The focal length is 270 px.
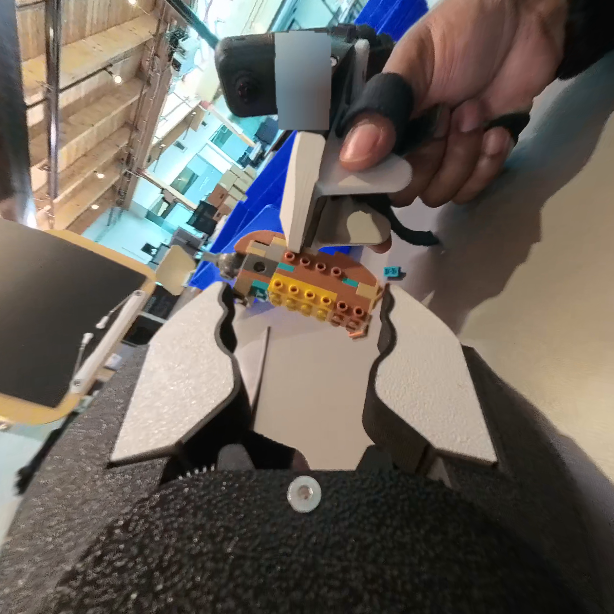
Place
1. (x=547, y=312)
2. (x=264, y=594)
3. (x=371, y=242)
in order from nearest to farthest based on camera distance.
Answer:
(x=264, y=594) → (x=547, y=312) → (x=371, y=242)

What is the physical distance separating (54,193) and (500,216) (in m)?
6.190

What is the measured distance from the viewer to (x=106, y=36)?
4097 millimetres

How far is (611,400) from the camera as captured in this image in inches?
3.80

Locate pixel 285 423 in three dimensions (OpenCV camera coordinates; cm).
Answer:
(-1.9, 10.0, 23.5)

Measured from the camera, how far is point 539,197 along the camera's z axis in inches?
6.27

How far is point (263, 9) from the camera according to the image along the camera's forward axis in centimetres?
473.1

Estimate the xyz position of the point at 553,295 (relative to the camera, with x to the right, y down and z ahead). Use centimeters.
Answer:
(11.5, -0.6, 12.7)

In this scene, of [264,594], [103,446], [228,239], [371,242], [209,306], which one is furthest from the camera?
[228,239]

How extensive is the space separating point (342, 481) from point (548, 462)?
0.045 meters

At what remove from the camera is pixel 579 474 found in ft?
0.307

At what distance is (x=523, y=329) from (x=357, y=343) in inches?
4.29

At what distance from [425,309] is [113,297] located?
2.059 feet

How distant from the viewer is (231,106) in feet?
0.675

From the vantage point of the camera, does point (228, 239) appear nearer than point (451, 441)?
No

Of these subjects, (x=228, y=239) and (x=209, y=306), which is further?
(x=228, y=239)

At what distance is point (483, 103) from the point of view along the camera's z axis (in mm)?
152

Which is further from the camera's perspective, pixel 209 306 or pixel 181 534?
pixel 209 306

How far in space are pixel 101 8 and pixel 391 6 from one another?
18.309ft

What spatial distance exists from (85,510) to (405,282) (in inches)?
8.07

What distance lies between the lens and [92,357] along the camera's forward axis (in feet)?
1.629

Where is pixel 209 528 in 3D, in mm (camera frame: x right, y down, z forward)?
(-16, 36, 45)

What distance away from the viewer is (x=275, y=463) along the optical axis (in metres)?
0.197
